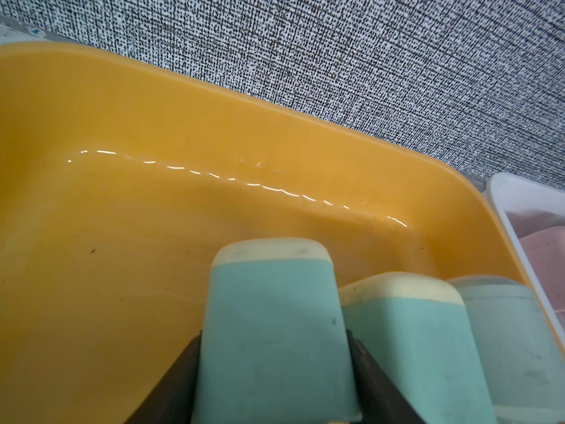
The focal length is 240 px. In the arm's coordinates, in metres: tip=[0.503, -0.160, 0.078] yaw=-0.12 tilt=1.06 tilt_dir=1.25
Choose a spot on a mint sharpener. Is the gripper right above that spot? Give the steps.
Mint sharpener: pixel (271, 294)
Where the gripper would land: (272, 349)
Offset right in the picture: about -0.009 m
Offset up in the picture: about 0.013 m
Picture right, in the arm's axes = (cos(yaw), sin(yaw)) = (cos(-0.12), sin(-0.12)) = (0.993, -0.120)
Picture up, in the arm's axes = (-sin(yaw), cos(yaw)) = (0.120, 0.993)
Move = offset right * picture right + offset up * picture up = -0.009 * (0.993, -0.120) + 0.013 * (0.120, 0.993) = (-0.007, 0.014) m
Target = tip + move = (0.503, -0.160) + (-0.007, 0.014) = (0.496, -0.146) m
Distance to move = sqrt((-0.007)^2 + 0.014^2) = 0.016 m
Lined up (within 0.02 m)? 0.016 < 0.02, so yes
